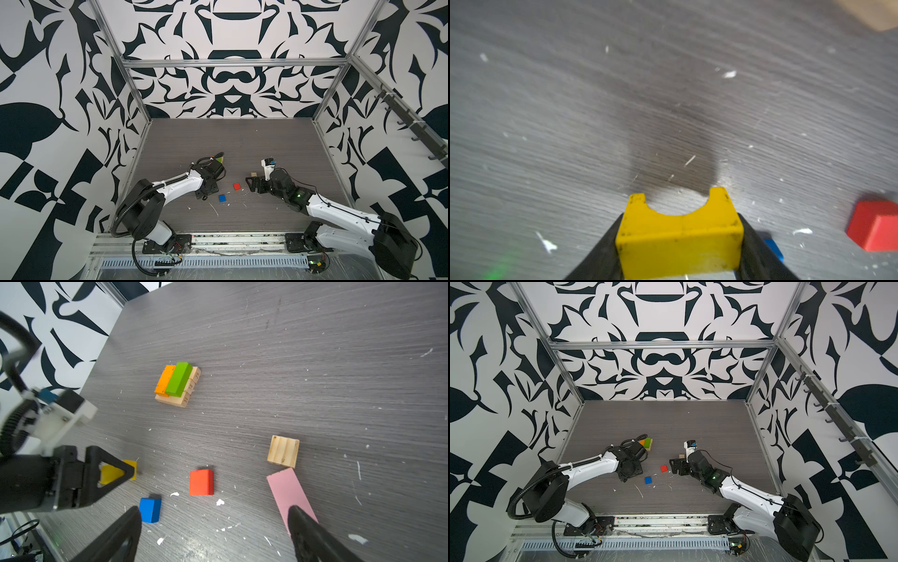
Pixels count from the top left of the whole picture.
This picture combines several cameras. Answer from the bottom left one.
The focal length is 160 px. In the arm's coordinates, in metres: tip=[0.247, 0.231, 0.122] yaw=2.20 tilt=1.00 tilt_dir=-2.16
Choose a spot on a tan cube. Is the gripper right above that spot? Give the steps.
Tan cube: at (283, 452)
Spot straight below the gripper: (258, 506)
Gap right in the image ≈ 0.038 m
Gap up in the image ≈ 0.051 m
Image right, in the arm's axes = (cos(yaw), sin(yaw)) = (cos(2.20), sin(2.20)) = (-0.589, 0.808)
Image up, in the arm's axes = (-sin(yaw), cos(yaw)) = (-0.808, -0.589)
Move = gap right × image right + gap up × image up = 0.038 × (-0.589, 0.808) + 0.051 × (-0.808, -0.589) = (-0.064, 0.001) m
Goal = tip + move = (0.247, 0.231) + (-0.064, 0.001) = (0.183, 0.232) m
Length of the move = √((-0.064)² + 0.001²) = 0.064 m
Lined up (within 0.02 m)? 0.064 ≥ 0.02, so no
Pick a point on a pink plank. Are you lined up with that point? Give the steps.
Pink plank: at (283, 488)
Spot straight below the gripper: (258, 506)
Gap right in the image ≈ 0.032 m
Gap up in the image ≈ 0.016 m
Image right, in the arm's axes = (cos(yaw), sin(yaw)) = (cos(2.20), sin(2.20)) = (-0.589, 0.808)
Image up, in the arm's axes = (-sin(yaw), cos(yaw)) = (-0.808, -0.589)
Move = gap right × image right + gap up × image up = 0.032 × (-0.589, 0.808) + 0.016 × (-0.808, -0.589) = (-0.032, 0.016) m
Goal = tip + move = (0.247, 0.231) + (-0.032, 0.016) = (0.215, 0.247) m
Length of the move = √((-0.032)² + 0.016²) = 0.036 m
Lined up (within 0.02 m)? 0.036 ≥ 0.02, so no
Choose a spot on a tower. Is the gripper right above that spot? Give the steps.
Tower: at (178, 383)
Spot straight below the gripper: (258, 506)
Gap right in the image ≈ -0.108 m
Gap up in the image ≈ 0.180 m
Image right, in the arm's axes = (cos(yaw), sin(yaw)) = (cos(2.20), sin(2.20)) = (-0.589, 0.808)
Image up, in the arm's axes = (-sin(yaw), cos(yaw)) = (-0.808, -0.589)
Move = gap right × image right + gap up × image up = -0.108 × (-0.589, 0.808) + 0.180 × (-0.808, -0.589) = (-0.082, -0.193) m
Goal = tip + move = (0.247, 0.231) + (-0.082, -0.193) = (0.165, 0.038) m
Length of the move = √((-0.082)² + (-0.193)²) = 0.210 m
Lined up (within 0.02 m)? 0.210 ≥ 0.02, so no
